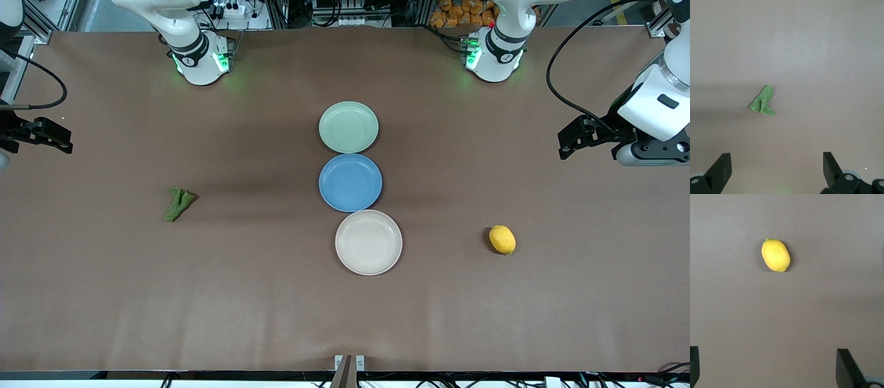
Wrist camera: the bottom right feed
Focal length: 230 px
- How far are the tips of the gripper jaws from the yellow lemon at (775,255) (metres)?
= 0.405
